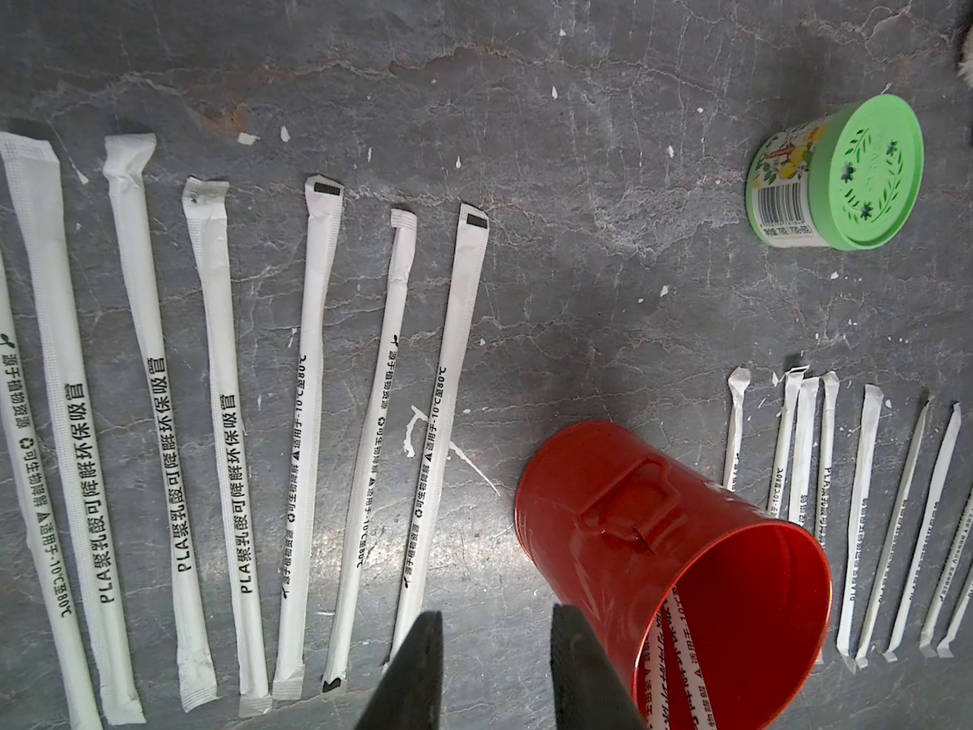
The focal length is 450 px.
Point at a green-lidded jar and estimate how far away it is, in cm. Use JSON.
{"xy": [833, 180], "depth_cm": 21.9}
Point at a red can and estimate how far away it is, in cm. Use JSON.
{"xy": [627, 527], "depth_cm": 17.4}
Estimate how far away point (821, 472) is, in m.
0.332
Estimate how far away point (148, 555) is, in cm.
19.9
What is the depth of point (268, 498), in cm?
21.1
